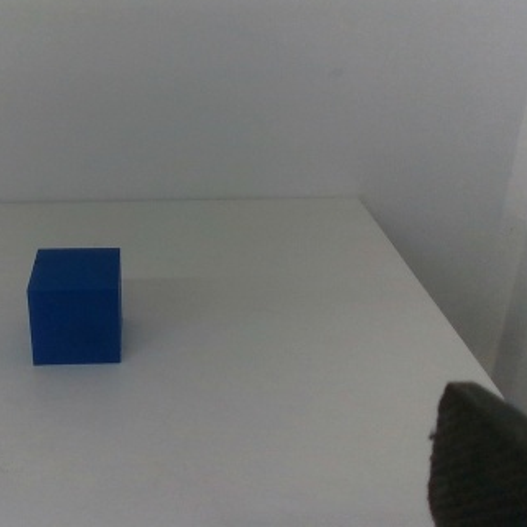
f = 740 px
Measured from the fingertips, the blue cube is 29.3 cm away.
